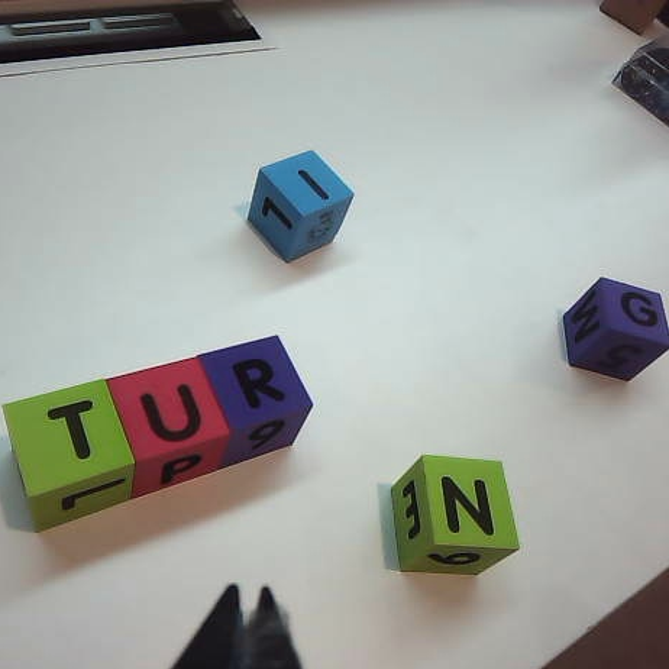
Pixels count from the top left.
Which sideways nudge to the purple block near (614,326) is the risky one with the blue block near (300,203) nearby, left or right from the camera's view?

Left.

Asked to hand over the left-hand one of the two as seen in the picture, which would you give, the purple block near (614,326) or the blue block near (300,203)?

The blue block.

